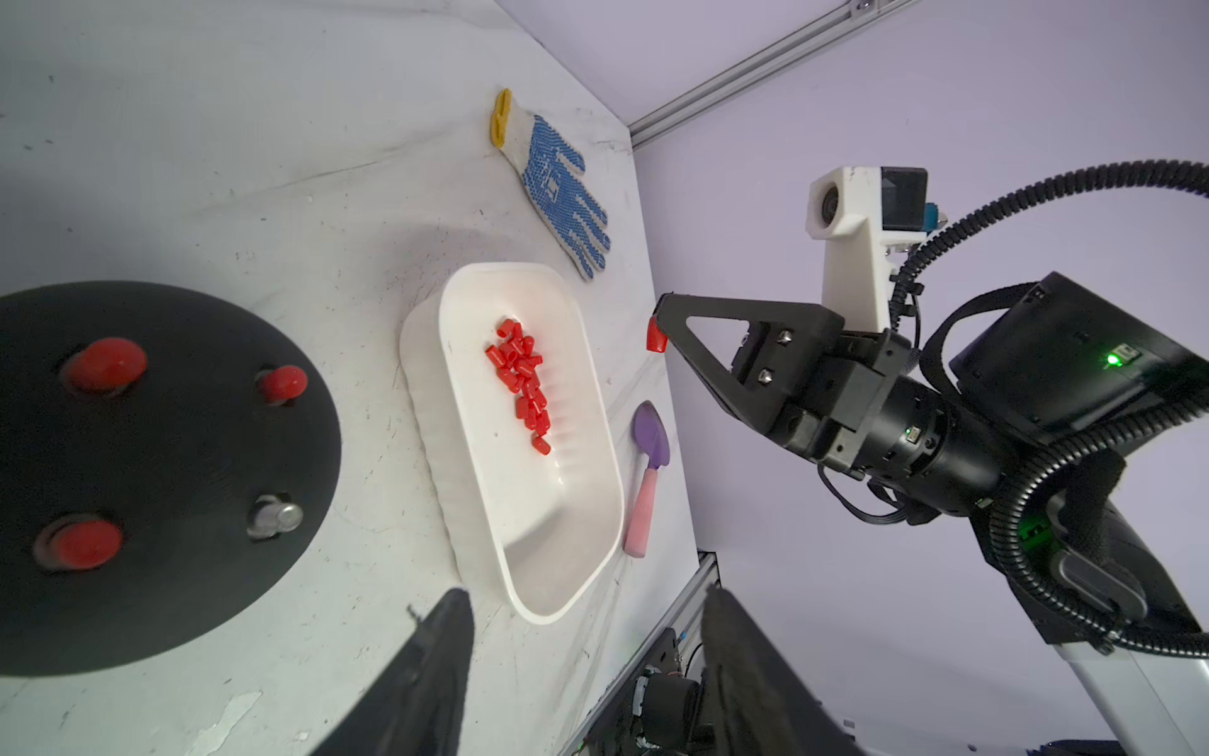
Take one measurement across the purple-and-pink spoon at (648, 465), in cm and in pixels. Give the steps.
Actual size: about 19.7 cm
Edges: (642, 557), (653, 406)
Size in the image = sqrt((653 - 642)^2 + (557 - 406)^2) = 151 px
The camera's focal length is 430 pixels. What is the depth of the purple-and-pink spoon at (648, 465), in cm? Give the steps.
Distance = focal length * actual size / size in the image = 430 * 19.7 / 151 = 56.1 cm
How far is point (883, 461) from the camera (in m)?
0.225
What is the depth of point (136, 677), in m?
0.181
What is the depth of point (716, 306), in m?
0.224
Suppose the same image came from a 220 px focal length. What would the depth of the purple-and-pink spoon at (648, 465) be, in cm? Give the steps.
Distance = focal length * actual size / size in the image = 220 * 19.7 / 151 = 28.7 cm
